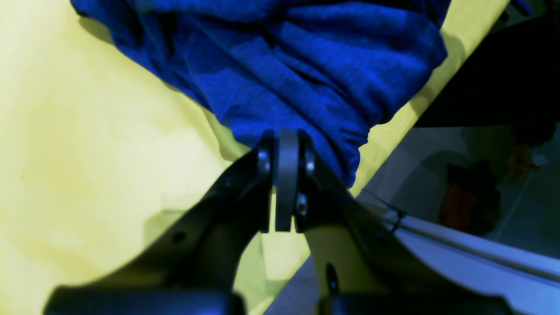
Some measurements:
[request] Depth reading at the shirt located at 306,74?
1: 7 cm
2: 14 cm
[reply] 2: 14 cm
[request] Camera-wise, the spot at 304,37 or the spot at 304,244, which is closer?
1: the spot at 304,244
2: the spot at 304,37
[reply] 2: the spot at 304,37
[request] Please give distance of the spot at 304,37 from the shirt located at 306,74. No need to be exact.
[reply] 2 cm
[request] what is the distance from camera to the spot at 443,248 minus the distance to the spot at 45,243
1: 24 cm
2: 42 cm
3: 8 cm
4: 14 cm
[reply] 3: 8 cm
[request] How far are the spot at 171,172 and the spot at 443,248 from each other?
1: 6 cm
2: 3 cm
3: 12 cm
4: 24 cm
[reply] 4: 24 cm
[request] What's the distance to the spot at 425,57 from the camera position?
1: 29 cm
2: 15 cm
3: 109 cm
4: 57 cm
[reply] 2: 15 cm
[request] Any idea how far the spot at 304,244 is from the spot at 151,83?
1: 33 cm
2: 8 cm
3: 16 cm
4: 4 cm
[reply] 3: 16 cm
